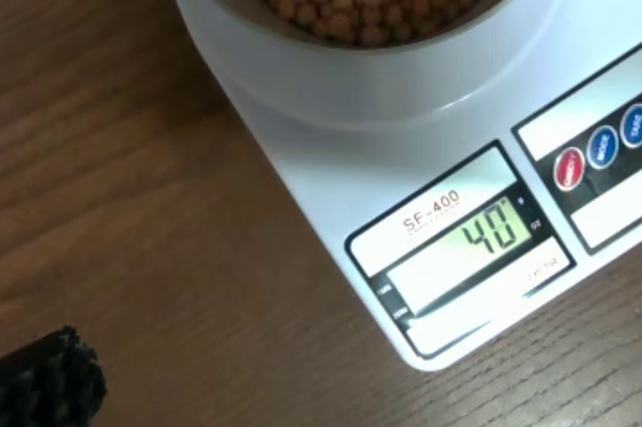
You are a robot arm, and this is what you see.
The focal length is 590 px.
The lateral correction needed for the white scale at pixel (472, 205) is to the right.
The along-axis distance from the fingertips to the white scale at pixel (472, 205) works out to 4 inches.
